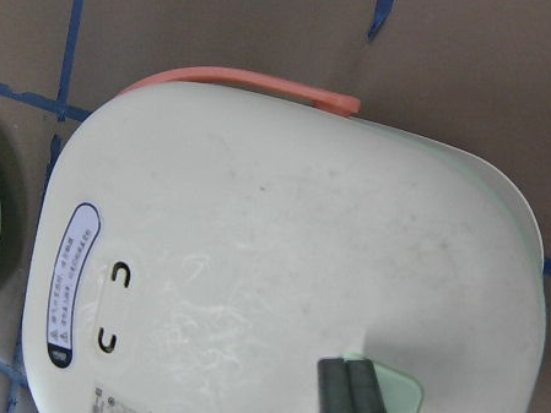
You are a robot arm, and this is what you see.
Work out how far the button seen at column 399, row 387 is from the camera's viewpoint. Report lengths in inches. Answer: That's 6.3 in.
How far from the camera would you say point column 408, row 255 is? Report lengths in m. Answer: The camera is 0.158 m from point column 408, row 255.
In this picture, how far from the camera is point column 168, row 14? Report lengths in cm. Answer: Close to 41.0 cm.
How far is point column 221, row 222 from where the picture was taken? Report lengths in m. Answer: I'd say 0.182 m.
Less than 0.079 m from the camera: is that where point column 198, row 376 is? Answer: no
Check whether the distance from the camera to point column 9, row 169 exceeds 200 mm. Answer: yes
